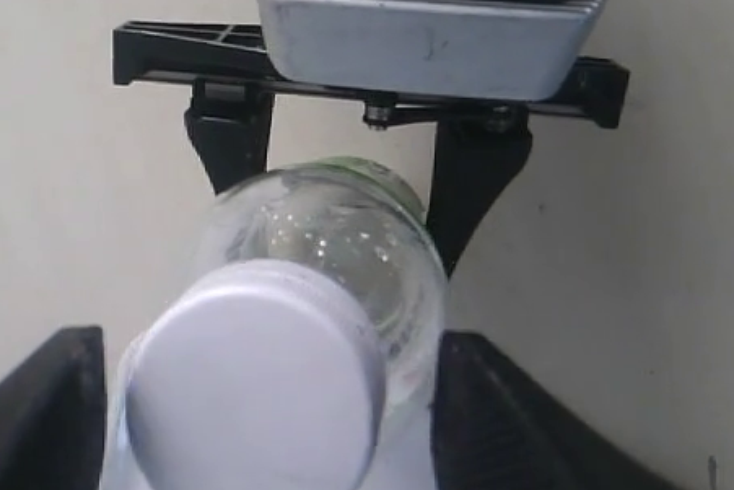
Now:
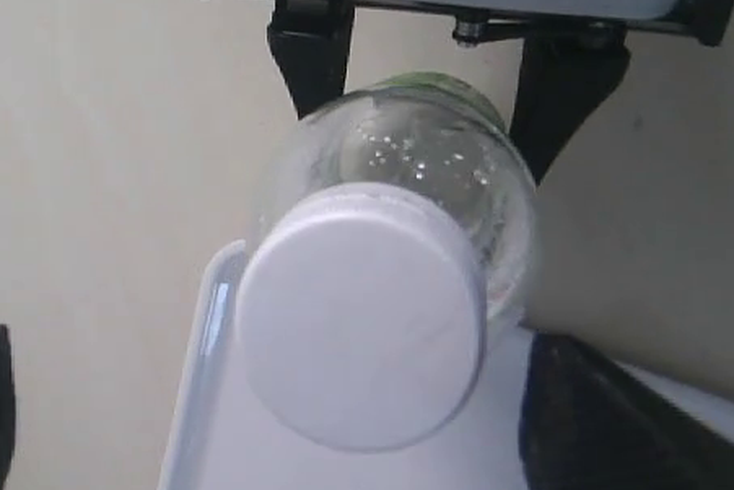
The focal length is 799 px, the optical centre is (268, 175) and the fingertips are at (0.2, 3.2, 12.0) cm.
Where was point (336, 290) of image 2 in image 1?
[229, 368]
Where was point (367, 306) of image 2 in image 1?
[261, 384]
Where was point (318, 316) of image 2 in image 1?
[211, 396]
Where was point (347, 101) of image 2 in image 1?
[257, 181]
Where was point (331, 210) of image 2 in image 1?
[224, 286]
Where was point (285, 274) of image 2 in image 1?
[178, 353]
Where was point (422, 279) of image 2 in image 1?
[315, 358]
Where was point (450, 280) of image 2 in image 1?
[341, 357]
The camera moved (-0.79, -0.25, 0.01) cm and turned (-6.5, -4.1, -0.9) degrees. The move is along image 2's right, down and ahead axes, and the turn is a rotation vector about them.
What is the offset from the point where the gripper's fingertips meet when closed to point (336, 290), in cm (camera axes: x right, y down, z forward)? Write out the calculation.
In image 1: (229, 368)
Lens distortion: small
Corrected for the turn = (229, 368) rotated by (6.5, 4.1, 0.9) degrees = (284, 274)
Parallax in x = 284 − 336 = -52 px
Pixels from centre = 284 − 268 = 16 px
Depth = (focal length × move right − pixels from centre × move ahead) / parallax = (799 × (-0.79) − 16 × 0.01) / (-52) = (-631.21 − 0.16) / (-52) = -631.37 / (-52) = 12.1 cm
Right of the camera = (x − centre x) × depth / focal length = (336 − 268) × 12.1 / 799 = 1.0 cm
Down from the camera = (y − centre y) × depth / focal length = (290 − 175) × 12.1 / 799 = 1.7 cm
From the fingertips = (right, down, depth) − fingertips = (1.0, 1.7, 12.1) − (0.2, 3.2, 12.0) = (0.8, -1.5, 0.1) cm
Between the fingers? maybe
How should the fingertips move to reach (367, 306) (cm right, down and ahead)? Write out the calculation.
In image 1: (261, 384)
Lens distortion: small
Corrected for the turn = (261, 384) rotated by (6.5, 4.1, 0.9) degrees = (315, 290)
Parallax in x = 315 − 367 = -52 px
Pixels from centre = 315 − 268 = 47 px
Depth = (focal length × move right − pixels from centre × move ahead) / parallax = (799 × (-0.79) − 47 × 0.01) / (-52) = (-631.21 − 0.47) / (-52) = -631.68 / (-52) = 12.1 cm
Right of the camera = (x − centre x) × depth / focal length = (367 − 268) × 12.1 / 799 = 1.5 cm
Down from the camera = (y − centre y) × depth / focal length = (306 − 175) × 12.1 / 799 = 2.0 cm
From the fingertips = (right, down, depth) − fingertips = (1.5, 2.0, 12.1) − (0.2, 3.2, 12.0) = (1.3, -1.2, 0.1) cm
Between the fingers? maybe
